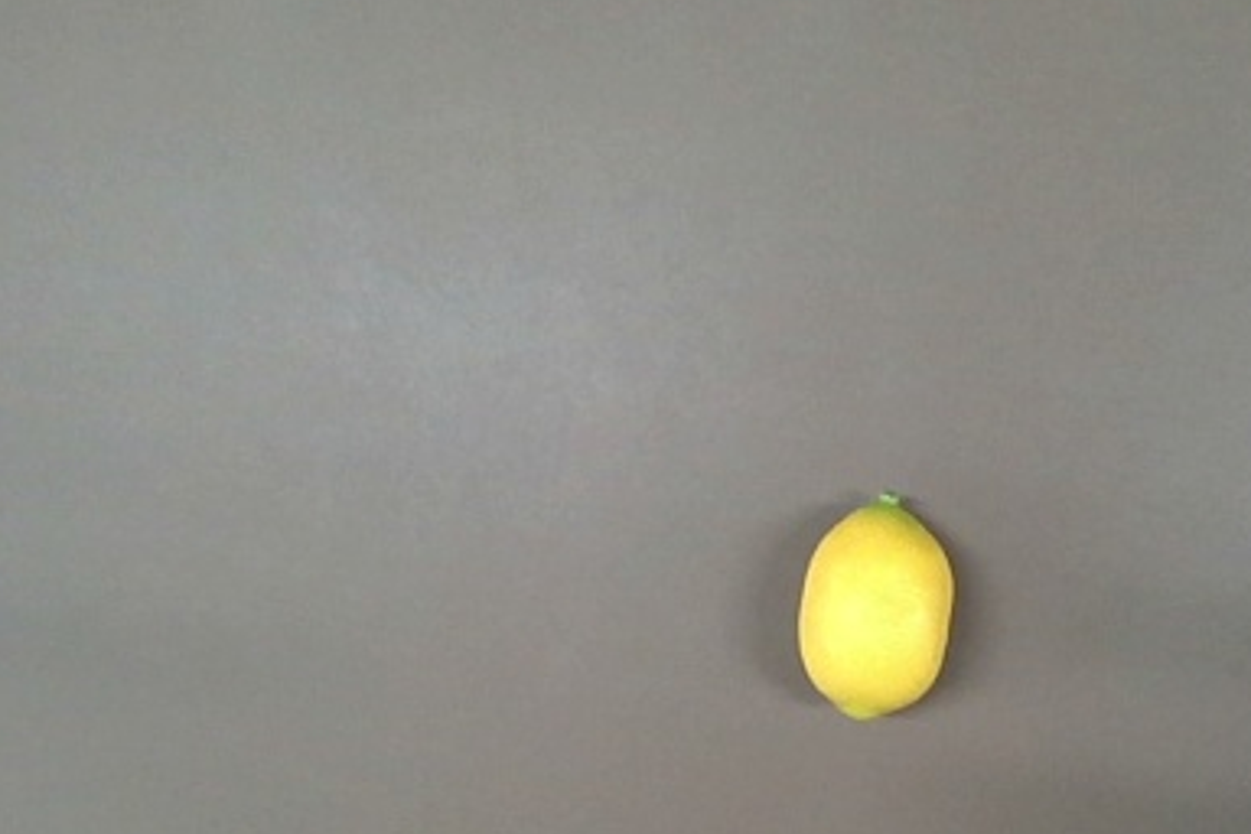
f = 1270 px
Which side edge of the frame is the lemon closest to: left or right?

Right

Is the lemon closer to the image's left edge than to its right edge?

No

